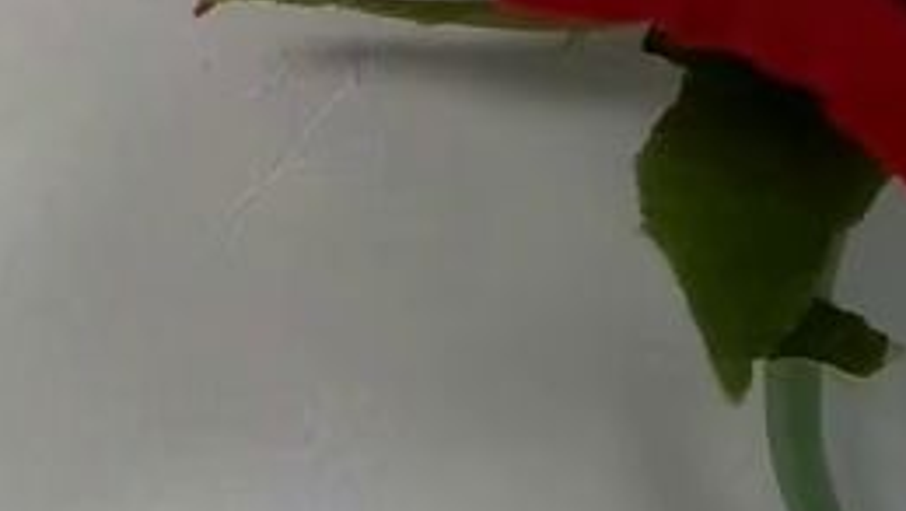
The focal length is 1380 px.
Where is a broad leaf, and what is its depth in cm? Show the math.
Location: (753, 201)
Edge pixels: (644, 220), (842, 236)
Size in pixels = √((842 − 644)² + (236 − 220)²) = 199 px
Real size ≈ 1.1 cm
Distance from the camera = focal length × real size ÷ size in pixels = 1380 × 1.1 ÷ 199 = 7.6 cm
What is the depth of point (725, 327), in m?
0.077
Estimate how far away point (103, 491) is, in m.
0.127
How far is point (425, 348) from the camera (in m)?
0.121
